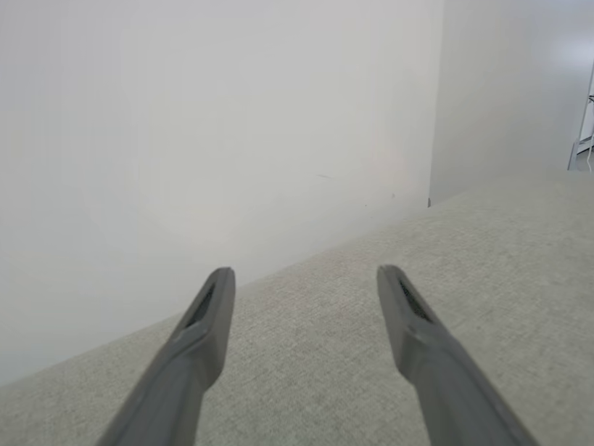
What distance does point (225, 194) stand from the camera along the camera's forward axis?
410 millimetres

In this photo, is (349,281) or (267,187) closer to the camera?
(349,281)

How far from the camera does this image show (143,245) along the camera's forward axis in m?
0.369

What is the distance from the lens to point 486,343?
18.2 cm

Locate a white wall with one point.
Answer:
(99, 154)

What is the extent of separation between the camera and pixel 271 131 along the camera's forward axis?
1.375ft

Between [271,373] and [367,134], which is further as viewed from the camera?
[367,134]

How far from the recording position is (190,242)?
401 millimetres

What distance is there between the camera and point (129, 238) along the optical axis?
35.8 cm

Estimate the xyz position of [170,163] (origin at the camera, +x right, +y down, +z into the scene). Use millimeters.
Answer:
(-126, -59, 360)

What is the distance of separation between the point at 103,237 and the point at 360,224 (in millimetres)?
358

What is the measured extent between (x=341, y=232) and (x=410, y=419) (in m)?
0.399

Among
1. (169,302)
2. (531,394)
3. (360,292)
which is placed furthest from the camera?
(169,302)

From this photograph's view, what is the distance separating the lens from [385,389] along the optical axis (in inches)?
6.48

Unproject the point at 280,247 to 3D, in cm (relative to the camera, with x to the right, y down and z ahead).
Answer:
(-2.2, 3.1, 47.8)

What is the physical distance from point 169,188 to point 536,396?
0.339m

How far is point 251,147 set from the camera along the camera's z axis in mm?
411

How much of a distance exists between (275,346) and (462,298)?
0.119 meters
